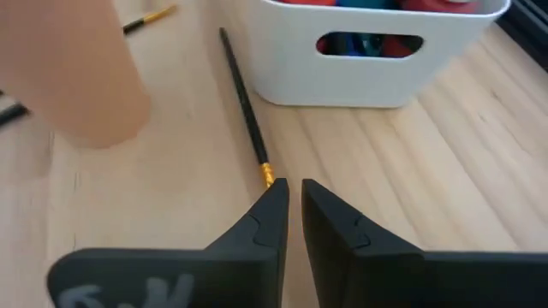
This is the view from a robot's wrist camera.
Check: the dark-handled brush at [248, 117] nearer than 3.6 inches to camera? no
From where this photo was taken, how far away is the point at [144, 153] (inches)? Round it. Approximately 7 inches.
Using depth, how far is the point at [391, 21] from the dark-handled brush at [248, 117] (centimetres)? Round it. 10 centimetres or so.
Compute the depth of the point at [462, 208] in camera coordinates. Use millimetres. It's about 174 millimetres away.
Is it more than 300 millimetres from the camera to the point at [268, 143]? no
